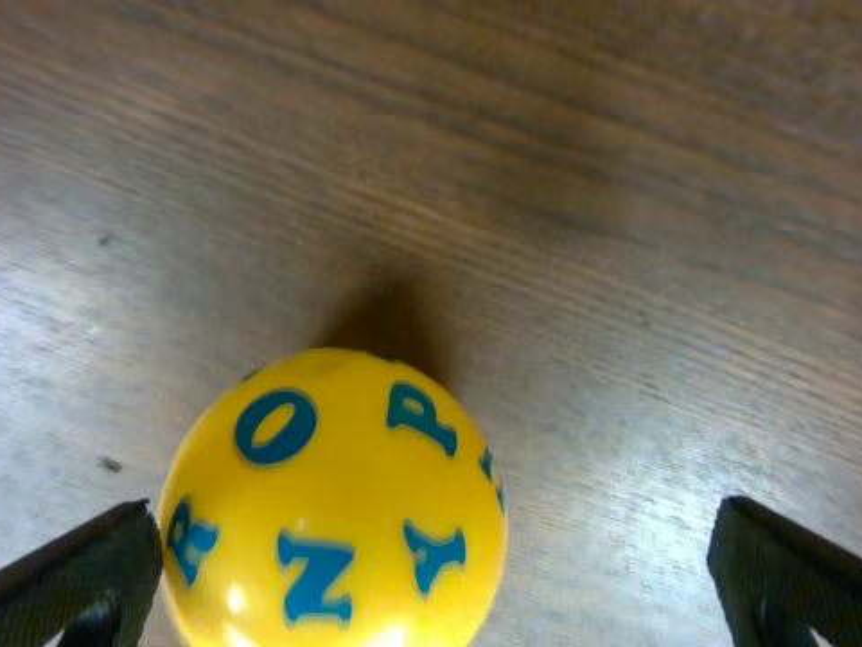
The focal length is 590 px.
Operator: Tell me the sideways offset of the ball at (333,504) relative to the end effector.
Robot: left 15 millimeters
